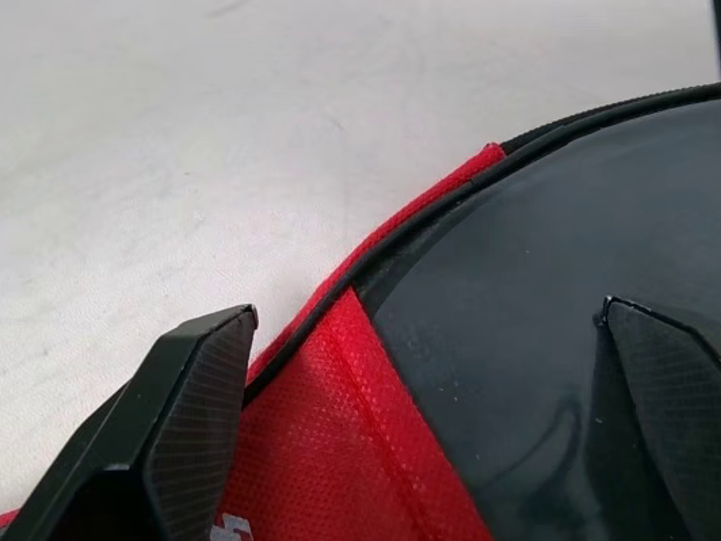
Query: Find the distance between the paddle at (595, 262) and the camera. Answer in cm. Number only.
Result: 11.1
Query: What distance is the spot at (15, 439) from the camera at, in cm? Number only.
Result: 11.1
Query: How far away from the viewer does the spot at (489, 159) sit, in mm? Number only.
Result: 125
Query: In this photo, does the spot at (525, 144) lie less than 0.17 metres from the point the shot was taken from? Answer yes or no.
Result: yes
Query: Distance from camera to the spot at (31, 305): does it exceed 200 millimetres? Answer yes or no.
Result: no
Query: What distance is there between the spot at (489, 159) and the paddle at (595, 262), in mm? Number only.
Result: 34
